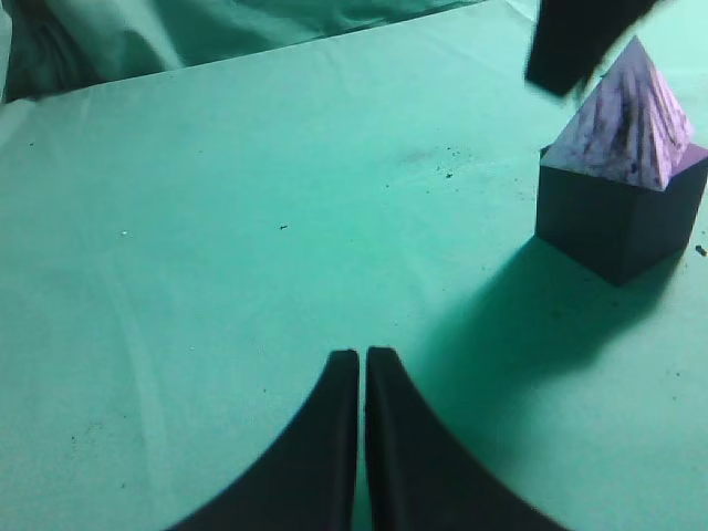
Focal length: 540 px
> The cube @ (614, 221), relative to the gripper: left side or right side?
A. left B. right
B
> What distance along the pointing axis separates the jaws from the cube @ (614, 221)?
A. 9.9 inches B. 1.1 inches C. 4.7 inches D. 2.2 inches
C
